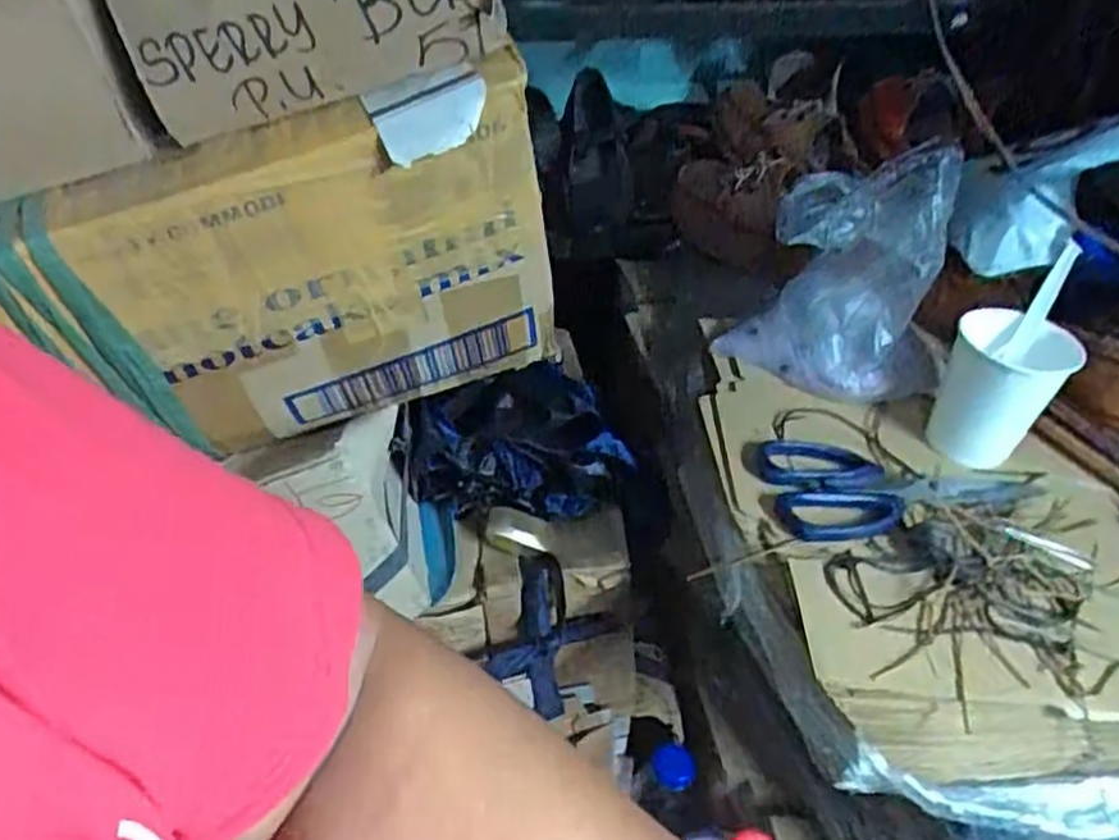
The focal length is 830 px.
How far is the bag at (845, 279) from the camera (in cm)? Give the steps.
Opposite edges: (835, 172), (835, 401)
Physical size parallel to the image plane ≈ 16.0 cm
Size in the image = 401 - 172 = 229 px
Depth = focal length * physical size / size in the image = 830 * 16.0 / 229 = 58.0 cm
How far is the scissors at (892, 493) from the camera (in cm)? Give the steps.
Opposite edges: (743, 455), (1040, 493)
Physical size parallel to the image plane ≈ 18.7 cm
Size in the image = sqrt((1040 - 743)^2 + (493 - 455)^2) = 299 px
Depth = focal length * physical size / size in the image = 830 * 18.7 / 299 = 51.9 cm
